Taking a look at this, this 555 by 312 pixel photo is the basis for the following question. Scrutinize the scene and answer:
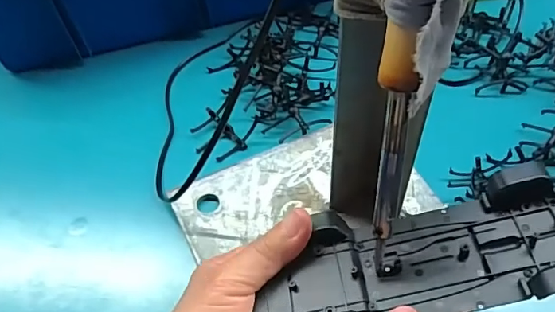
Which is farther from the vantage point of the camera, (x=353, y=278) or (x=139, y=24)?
(x=139, y=24)

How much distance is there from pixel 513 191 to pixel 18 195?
38.9 cm

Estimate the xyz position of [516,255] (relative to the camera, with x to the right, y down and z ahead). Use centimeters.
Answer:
(13.8, 5.7, 26.1)

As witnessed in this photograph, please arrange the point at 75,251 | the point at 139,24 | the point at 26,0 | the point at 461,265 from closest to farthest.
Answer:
the point at 461,265 < the point at 75,251 < the point at 26,0 < the point at 139,24

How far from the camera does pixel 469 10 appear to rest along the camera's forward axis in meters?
0.523

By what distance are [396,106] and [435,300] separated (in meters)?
0.111

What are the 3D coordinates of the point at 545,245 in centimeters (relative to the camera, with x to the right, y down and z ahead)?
(15.4, 5.1, 25.9)

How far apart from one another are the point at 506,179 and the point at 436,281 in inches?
2.99

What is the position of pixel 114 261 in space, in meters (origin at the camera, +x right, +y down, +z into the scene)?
(-0.126, 0.083, 0.388)

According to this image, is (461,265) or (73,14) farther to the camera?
(73,14)

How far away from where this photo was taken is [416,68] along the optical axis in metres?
0.208

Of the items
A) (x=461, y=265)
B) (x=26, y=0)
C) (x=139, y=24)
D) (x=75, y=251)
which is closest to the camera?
(x=461, y=265)

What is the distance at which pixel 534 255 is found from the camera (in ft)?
0.842

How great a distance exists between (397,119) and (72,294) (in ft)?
0.918

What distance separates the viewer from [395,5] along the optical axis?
0.681 feet

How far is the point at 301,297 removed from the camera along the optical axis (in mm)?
272

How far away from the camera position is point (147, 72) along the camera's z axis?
1.714 ft

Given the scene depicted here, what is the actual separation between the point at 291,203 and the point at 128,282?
0.139m

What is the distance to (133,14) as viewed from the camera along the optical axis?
505 mm

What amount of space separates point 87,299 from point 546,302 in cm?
34.1

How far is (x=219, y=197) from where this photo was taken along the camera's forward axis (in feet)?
1.333

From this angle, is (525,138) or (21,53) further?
(21,53)

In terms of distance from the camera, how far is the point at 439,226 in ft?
0.931
